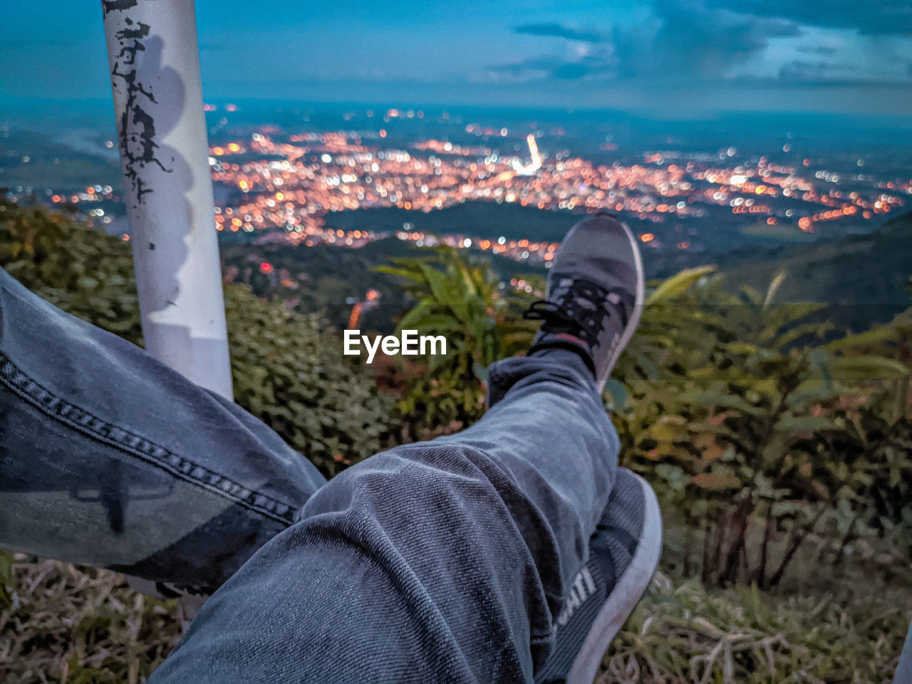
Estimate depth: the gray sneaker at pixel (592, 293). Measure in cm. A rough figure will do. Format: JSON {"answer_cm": 82}
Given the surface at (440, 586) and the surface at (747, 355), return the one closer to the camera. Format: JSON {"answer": "surface at (440, 586)"}
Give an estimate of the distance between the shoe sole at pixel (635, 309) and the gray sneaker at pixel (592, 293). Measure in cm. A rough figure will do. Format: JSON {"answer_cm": 6}
